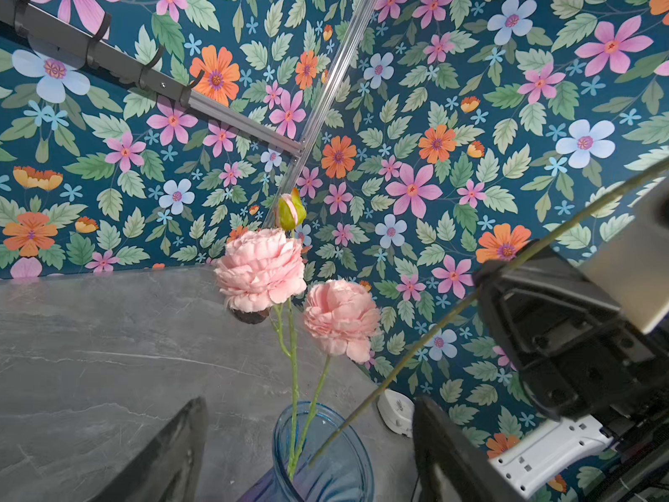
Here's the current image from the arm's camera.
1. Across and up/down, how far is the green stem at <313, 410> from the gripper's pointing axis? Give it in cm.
right 0.3 cm and down 16.3 cm
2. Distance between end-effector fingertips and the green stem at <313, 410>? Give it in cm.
20.3 cm
